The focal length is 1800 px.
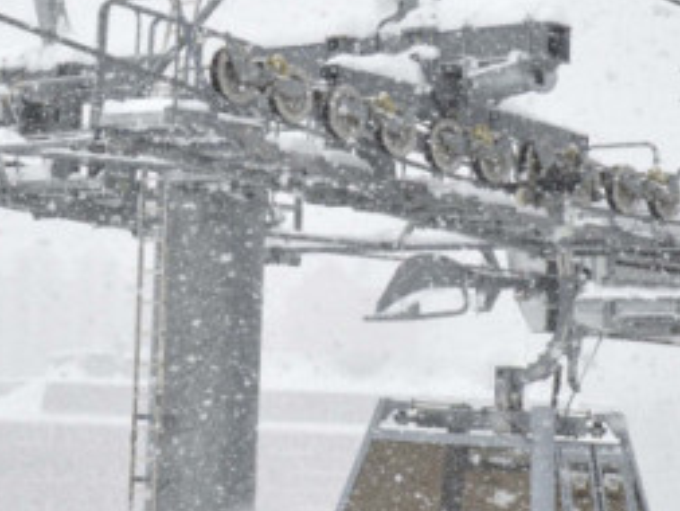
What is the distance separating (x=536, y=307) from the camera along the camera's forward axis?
2640 centimetres

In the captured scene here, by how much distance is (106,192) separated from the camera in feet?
63.9

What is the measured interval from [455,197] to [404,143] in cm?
177

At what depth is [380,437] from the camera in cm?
1699

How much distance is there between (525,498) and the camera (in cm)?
1642

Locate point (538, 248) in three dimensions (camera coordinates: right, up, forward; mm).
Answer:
(2492, 83, 22912)

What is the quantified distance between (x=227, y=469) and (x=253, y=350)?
1271 millimetres

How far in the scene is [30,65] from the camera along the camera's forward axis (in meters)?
18.8

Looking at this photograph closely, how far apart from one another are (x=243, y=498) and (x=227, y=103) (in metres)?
4.27

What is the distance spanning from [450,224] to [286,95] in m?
5.54

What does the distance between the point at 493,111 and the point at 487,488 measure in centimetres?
500

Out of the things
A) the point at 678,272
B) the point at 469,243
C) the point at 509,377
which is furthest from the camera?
the point at 678,272

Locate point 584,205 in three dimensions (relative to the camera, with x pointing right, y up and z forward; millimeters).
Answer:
(2837, 577, 21254)

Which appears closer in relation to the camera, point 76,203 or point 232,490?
point 232,490

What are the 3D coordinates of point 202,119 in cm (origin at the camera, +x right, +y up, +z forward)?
(-115, 114, 1509)

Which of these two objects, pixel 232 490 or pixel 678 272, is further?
pixel 678 272

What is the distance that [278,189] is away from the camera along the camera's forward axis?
57.6 ft

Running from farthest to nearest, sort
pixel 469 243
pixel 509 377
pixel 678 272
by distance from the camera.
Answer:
pixel 678 272, pixel 469 243, pixel 509 377

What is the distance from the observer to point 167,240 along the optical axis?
17525 mm

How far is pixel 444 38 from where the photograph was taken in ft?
63.5

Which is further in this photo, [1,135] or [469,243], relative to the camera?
[469,243]

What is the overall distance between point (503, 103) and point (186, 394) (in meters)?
5.22

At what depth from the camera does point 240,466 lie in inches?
691
